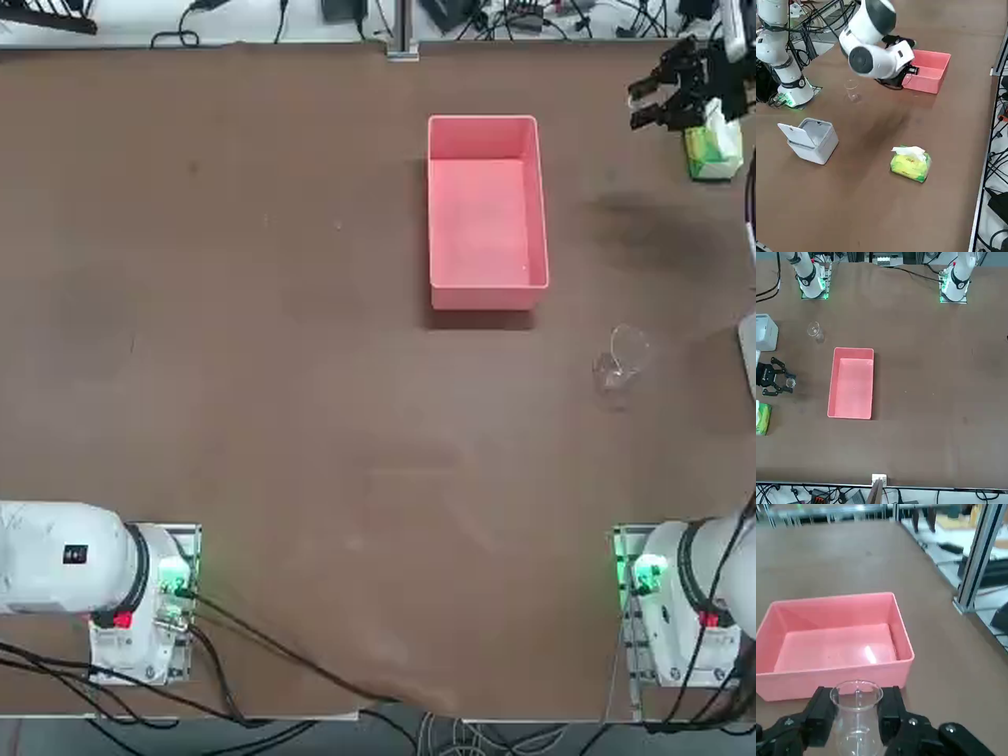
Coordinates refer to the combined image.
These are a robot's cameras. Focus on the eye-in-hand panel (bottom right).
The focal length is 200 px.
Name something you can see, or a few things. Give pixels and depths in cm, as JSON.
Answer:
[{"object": "waste liquid container", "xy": [830, 643], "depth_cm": 54.1}]

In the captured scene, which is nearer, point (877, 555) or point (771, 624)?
point (771, 624)

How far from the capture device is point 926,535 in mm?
1236

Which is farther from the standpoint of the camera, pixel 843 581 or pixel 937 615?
pixel 843 581

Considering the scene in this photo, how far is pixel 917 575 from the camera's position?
0.842 metres

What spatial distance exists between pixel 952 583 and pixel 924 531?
2.228 feet

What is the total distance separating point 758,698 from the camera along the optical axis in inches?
16.41

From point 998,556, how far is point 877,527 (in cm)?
81.0

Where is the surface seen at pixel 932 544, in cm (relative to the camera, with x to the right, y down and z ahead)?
(27.3, -47.1, 112.8)

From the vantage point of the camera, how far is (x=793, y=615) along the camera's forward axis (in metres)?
0.543

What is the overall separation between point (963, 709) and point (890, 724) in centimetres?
35.0

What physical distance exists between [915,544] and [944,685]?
2.974 feet

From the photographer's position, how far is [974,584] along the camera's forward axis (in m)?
0.615

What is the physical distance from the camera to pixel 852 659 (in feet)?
1.634

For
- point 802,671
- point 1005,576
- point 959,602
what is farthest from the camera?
point 1005,576

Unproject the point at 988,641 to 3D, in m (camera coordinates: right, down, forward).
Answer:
(0.282, 0.031, 0.550)

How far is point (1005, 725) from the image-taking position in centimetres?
38.3

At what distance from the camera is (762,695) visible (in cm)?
38.8
